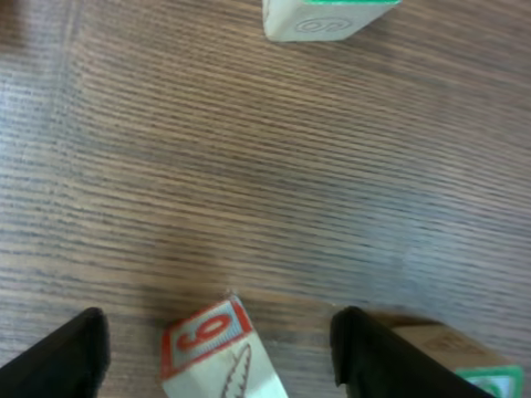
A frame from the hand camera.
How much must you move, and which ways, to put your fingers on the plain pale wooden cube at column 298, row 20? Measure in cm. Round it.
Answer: 2 cm to the right, 7 cm up and 5 cm forward.
